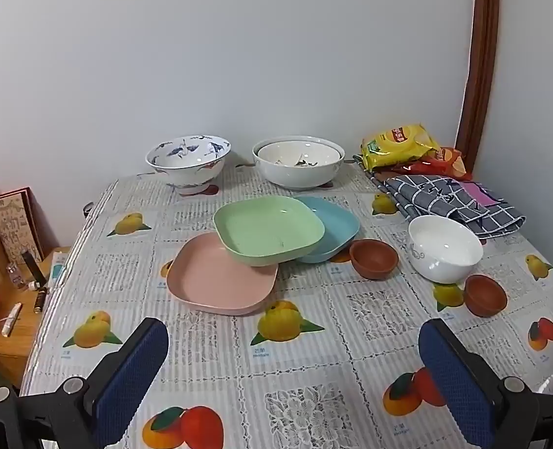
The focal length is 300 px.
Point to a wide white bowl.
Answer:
[298, 161]

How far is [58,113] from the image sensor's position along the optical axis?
56.5 centimetres

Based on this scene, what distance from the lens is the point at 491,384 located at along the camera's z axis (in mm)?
59

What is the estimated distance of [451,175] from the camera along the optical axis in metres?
0.62

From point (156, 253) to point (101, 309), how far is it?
0.430 feet

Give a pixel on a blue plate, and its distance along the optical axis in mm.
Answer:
(333, 232), 490 mm

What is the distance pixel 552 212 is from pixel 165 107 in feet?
3.12

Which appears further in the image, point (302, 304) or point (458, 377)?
point (302, 304)

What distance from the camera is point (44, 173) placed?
630 millimetres

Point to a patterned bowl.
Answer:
(188, 162)

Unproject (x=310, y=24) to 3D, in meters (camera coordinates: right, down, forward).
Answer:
(0.069, -0.455, 0.571)

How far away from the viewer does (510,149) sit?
0.61m

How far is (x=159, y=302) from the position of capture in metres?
0.37

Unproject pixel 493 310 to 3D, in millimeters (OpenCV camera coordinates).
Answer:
(289, 114, 314)

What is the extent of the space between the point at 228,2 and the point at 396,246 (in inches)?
23.76

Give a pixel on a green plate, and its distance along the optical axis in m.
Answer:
[269,233], 0.438 m

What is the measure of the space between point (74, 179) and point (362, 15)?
2.708ft

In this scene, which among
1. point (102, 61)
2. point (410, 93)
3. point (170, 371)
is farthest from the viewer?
point (410, 93)

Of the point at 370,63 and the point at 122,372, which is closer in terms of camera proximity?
the point at 122,372

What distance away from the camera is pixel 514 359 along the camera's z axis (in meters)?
0.27

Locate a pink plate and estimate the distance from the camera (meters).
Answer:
[221, 281], 0.401 meters

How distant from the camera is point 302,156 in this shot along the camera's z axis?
702 mm
